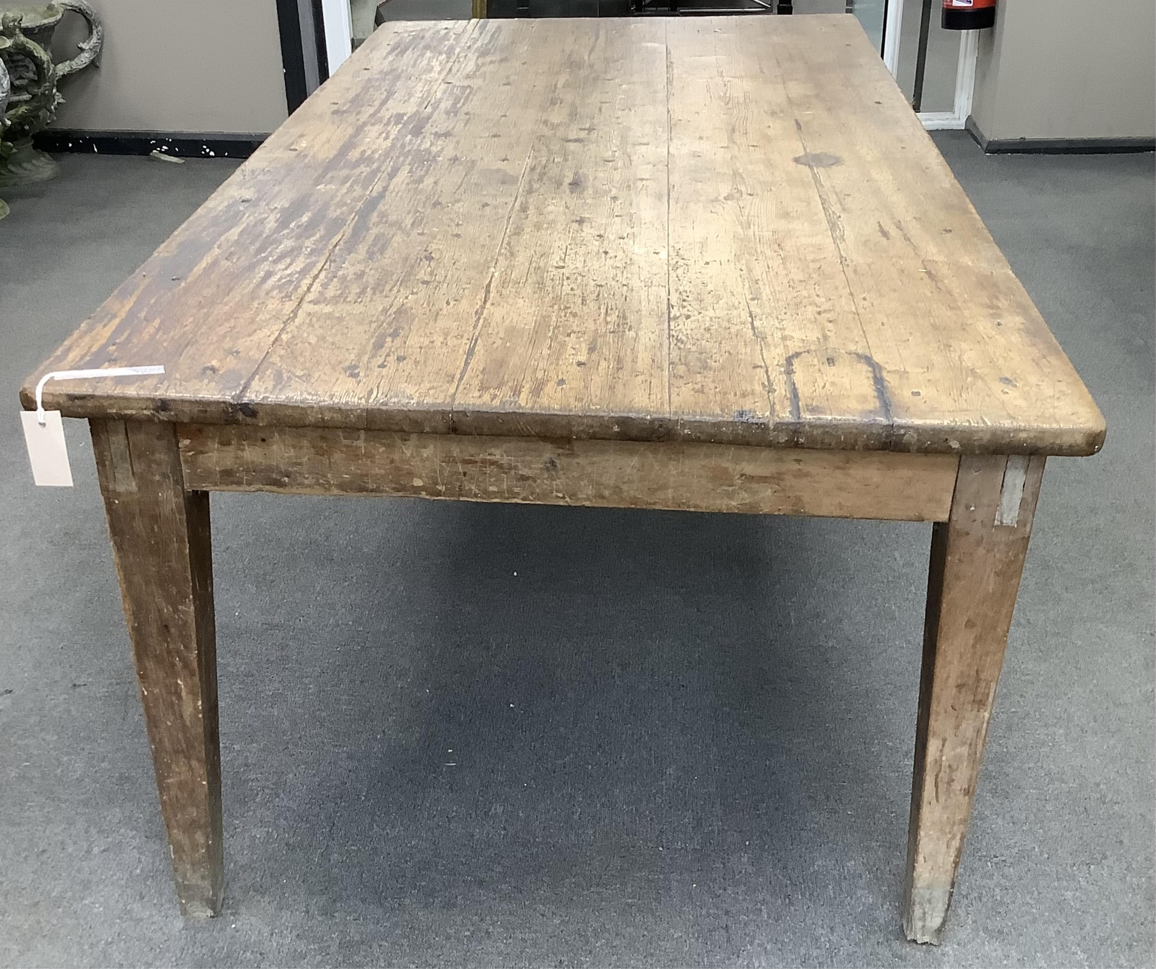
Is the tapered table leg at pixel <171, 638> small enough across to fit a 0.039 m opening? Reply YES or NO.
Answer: NO.
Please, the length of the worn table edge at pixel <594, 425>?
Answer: Approximately 1.02 m.
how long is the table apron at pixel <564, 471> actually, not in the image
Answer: Approximately 0.76 m.
